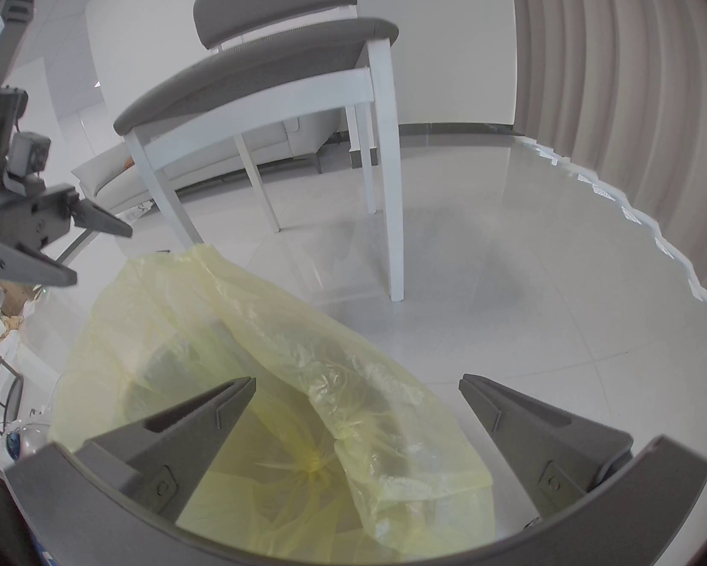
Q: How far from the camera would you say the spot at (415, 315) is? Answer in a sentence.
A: The spot at (415, 315) lies at roughly 41.2 cm from the camera.
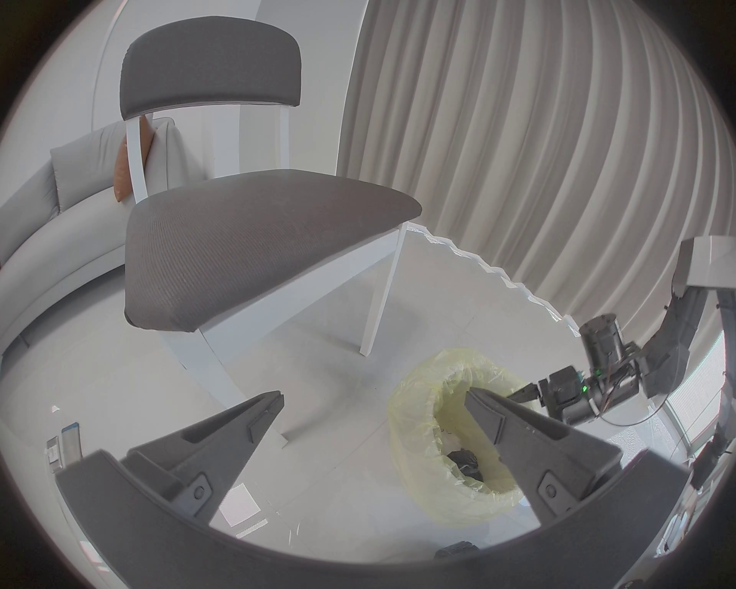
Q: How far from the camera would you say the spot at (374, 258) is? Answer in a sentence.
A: The spot at (374, 258) lies at roughly 30.0 cm from the camera.
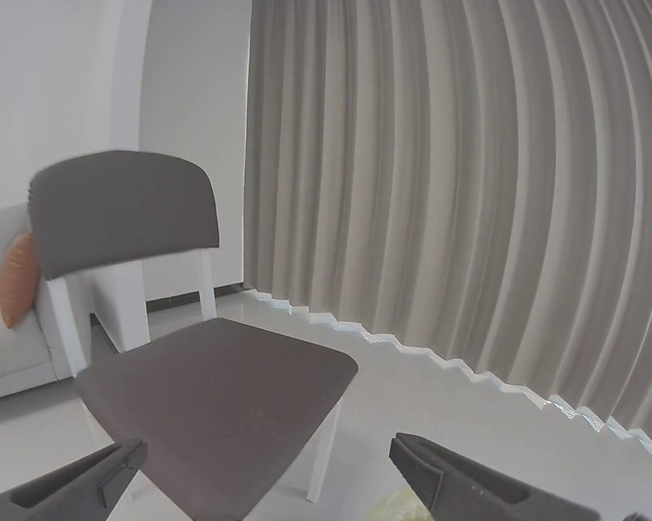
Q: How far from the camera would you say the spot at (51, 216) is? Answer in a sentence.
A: The spot at (51, 216) lies at roughly 26.3 cm from the camera.
